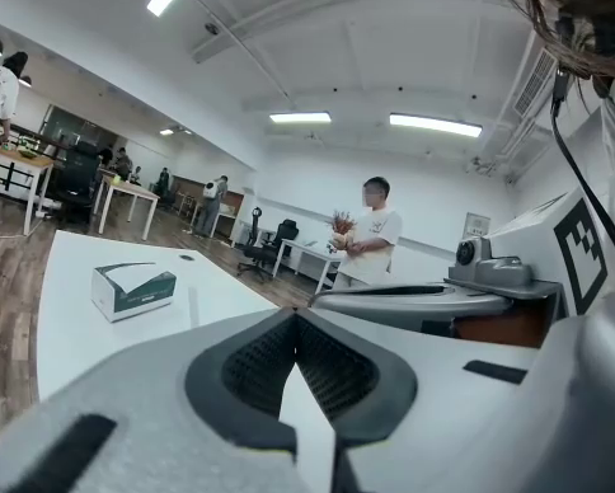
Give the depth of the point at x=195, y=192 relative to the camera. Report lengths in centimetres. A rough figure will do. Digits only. 514
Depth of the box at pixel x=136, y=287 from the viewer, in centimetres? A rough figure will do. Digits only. 27
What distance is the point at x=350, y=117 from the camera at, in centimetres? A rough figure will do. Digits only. 308
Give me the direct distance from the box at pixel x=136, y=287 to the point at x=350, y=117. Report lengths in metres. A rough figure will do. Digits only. 3.92
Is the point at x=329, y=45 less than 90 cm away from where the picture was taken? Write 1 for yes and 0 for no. 0
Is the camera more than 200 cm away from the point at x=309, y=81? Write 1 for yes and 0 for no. 1
